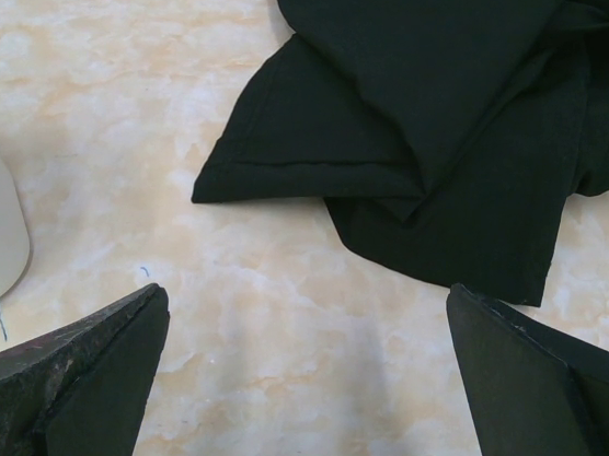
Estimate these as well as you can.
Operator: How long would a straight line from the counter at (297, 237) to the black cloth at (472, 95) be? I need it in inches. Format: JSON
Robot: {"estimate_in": 4.3}
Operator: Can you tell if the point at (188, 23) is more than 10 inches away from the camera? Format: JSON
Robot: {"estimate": true}
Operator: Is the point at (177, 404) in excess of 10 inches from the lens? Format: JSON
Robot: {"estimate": false}
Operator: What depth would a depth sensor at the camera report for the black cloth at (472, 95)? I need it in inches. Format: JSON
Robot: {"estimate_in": 8.2}
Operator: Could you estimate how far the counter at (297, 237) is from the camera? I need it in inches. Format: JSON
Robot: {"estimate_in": 9.9}
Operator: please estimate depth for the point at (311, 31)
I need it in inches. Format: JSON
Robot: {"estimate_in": 11.3}
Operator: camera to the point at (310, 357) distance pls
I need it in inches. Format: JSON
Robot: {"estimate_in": 8.5}
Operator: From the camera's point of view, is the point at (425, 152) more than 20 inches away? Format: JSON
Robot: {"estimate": false}
